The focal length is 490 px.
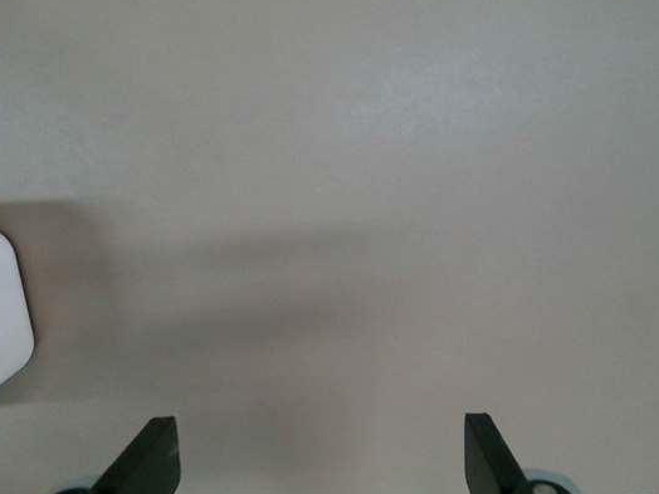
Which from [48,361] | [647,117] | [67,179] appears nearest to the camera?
[647,117]

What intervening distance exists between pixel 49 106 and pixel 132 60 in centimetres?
11.6

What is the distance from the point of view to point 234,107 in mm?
580

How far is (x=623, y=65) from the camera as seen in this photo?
54.2 cm

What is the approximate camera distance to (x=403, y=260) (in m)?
0.601

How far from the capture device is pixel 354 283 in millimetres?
610

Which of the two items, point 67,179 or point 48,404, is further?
point 48,404

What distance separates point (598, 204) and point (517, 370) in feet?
0.759

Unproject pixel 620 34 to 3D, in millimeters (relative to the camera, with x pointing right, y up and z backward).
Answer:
(333, 244, -536)

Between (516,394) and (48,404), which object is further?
(48,404)

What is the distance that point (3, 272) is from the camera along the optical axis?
588mm

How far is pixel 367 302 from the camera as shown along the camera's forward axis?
61.3cm

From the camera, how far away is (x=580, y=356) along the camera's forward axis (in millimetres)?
608

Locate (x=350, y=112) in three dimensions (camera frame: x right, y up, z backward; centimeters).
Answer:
(2.5, 15.9, -57.2)

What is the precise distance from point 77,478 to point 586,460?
2.282 ft

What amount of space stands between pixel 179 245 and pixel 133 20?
26.7cm

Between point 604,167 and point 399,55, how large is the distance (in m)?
0.279

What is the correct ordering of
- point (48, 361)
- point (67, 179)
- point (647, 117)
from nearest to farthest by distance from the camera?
point (647, 117)
point (67, 179)
point (48, 361)

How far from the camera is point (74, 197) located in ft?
2.006

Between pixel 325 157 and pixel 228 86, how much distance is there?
140mm

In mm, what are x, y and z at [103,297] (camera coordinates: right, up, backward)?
(-287, -64, -632)

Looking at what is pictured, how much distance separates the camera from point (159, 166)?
0.598 metres

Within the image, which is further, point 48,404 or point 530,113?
point 48,404
